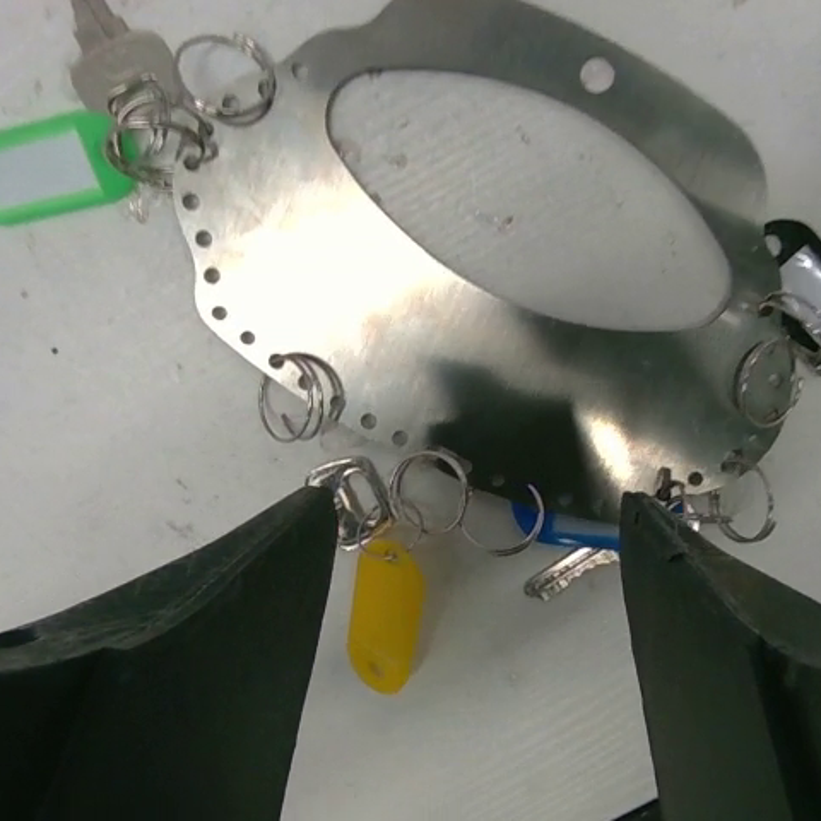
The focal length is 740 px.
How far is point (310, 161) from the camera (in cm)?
19.0
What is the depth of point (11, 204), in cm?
19.0
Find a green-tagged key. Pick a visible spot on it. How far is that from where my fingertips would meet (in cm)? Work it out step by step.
Where the fingertips would meet: at (474, 504), depth ≈ 14.9 cm
Green-tagged key: at (28, 171), depth ≈ 18.8 cm
Forward = object depth - fingertip depth = 18.8 - 14.9 = 3.9 cm
Right of the fingertips ≈ -11.6 cm
Down from the fingertips ≈ -8.1 cm
Straight-line distance = √(forward² + right² + down²) = √(3.9² + (-11.6)² + (-8.1)²) = 14.7 cm
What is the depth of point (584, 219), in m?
0.194
